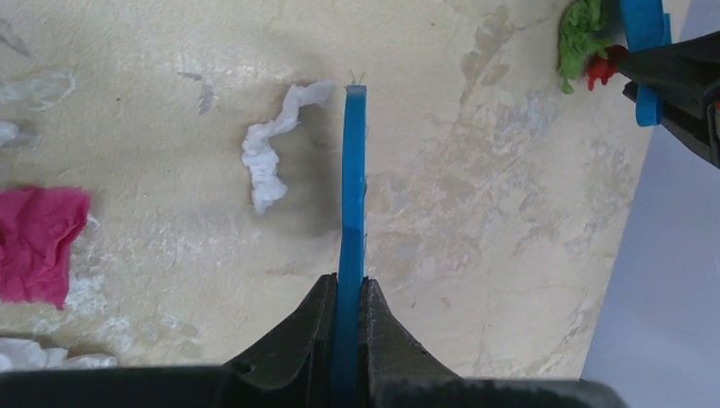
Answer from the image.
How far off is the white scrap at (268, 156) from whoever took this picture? Its depth is about 22.6cm.
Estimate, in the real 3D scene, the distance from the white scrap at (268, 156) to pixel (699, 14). They're about 48.9cm apart.
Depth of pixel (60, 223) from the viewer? That's 17.4cm.
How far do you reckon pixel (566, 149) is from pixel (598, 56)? Straight line: 8.1cm.
